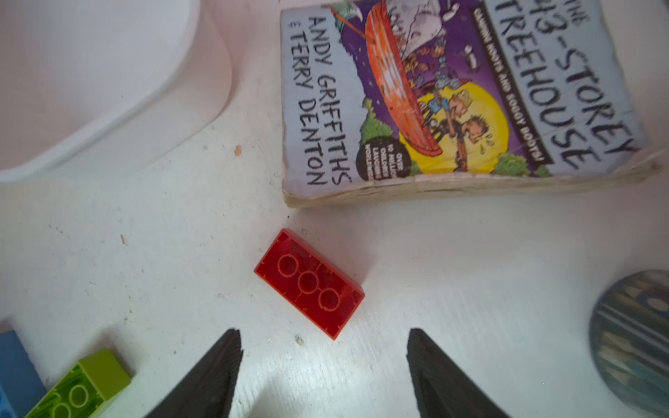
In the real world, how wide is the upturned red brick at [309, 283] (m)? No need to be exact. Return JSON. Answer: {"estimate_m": 0.03}
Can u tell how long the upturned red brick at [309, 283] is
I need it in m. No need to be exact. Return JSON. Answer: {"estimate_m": 0.06}
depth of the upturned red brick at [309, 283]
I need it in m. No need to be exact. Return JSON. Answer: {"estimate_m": 0.15}
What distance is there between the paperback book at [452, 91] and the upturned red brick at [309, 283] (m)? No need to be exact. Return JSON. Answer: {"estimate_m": 0.14}
